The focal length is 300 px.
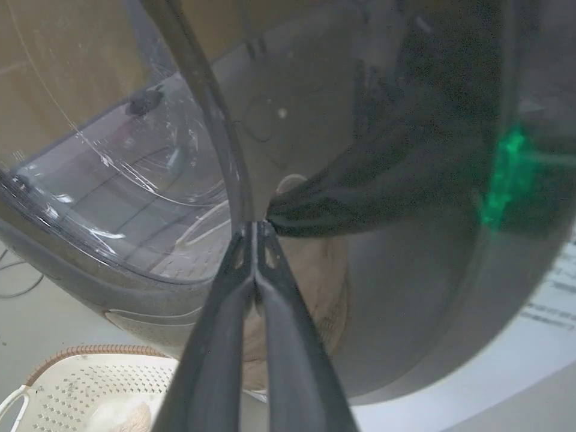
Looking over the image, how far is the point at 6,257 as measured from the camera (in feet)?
2.275

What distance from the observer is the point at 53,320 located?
57.2 cm

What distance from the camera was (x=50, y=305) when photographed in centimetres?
59.7

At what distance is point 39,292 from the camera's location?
618 mm

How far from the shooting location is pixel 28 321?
1.866 feet

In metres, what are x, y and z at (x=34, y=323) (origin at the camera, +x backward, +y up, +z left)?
(-0.567, -0.238, 0.557)

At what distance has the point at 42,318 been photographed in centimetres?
57.5

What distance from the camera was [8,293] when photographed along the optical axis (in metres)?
0.615

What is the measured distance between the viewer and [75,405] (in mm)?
421

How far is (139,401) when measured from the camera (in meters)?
0.466
